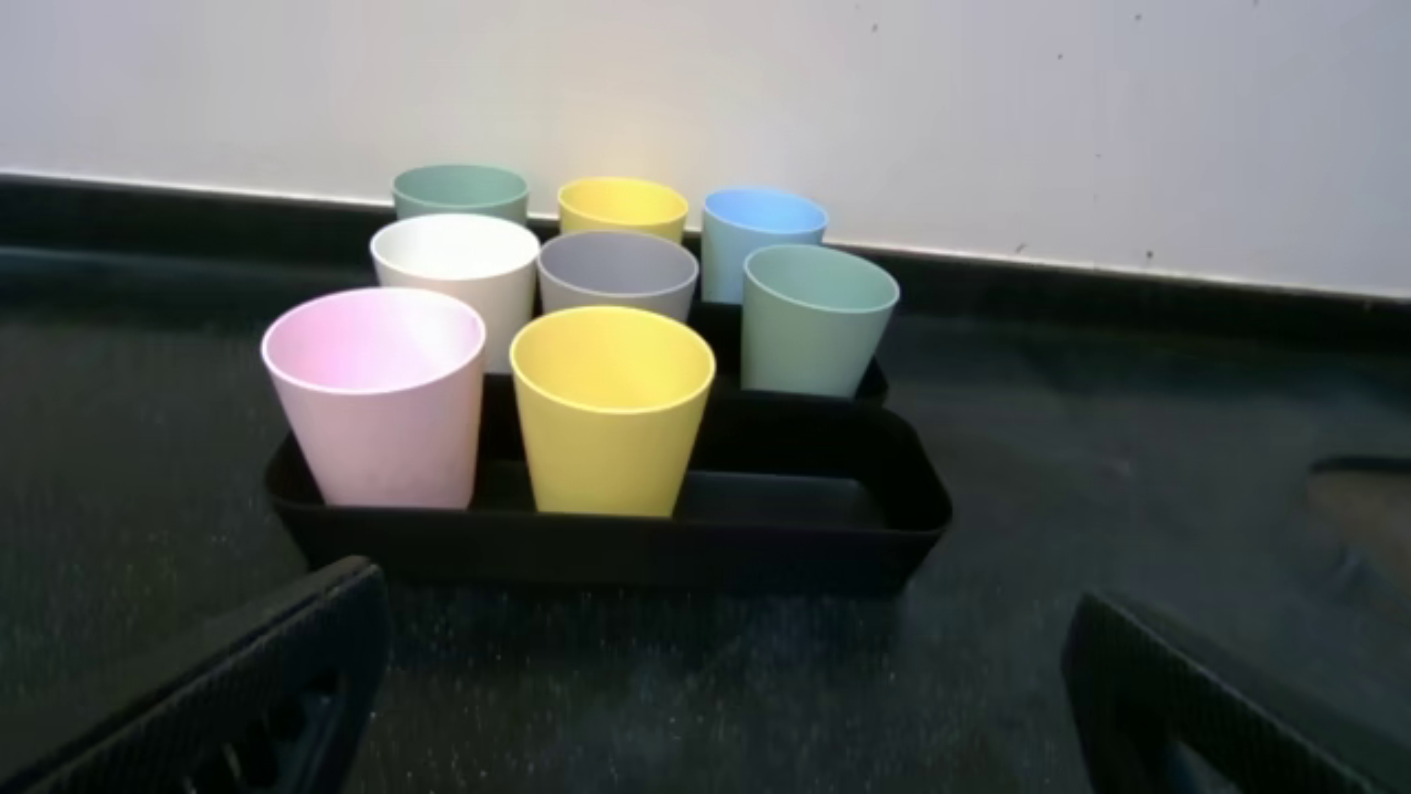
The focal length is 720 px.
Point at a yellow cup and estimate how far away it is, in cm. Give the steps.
Position in the image: (614, 365)
Endpoints: (612, 307), (612, 512)
Size in the image = 512 - 307 = 205 px
True size: about 8.2 cm
Distance = focal length * true size / size in the image = 720 * 8.2 / 205 = 28.8 cm
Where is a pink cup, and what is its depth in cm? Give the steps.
Position in the image: (375, 351)
Endpoints: (373, 290), (373, 503)
Size in the image = 503 - 290 = 213 px
True size: about 8.3 cm
Distance = focal length * true size / size in the image = 720 * 8.3 / 213 = 28.1 cm
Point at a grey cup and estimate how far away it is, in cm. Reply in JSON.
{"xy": [605, 267], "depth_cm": 36.1}
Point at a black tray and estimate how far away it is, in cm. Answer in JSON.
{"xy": [816, 503], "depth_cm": 33.9}
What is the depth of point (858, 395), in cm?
36.5
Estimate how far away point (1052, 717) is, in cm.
25.5
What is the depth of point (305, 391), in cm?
22.8
